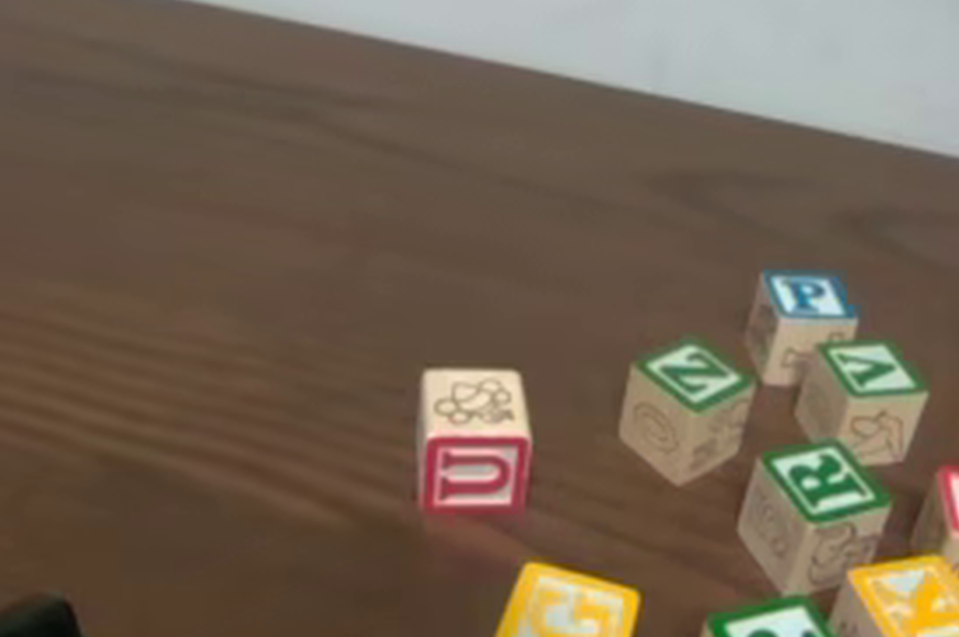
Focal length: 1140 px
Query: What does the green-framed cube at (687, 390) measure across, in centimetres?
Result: 3.9 cm.
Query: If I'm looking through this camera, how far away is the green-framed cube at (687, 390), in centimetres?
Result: 35.1 cm.
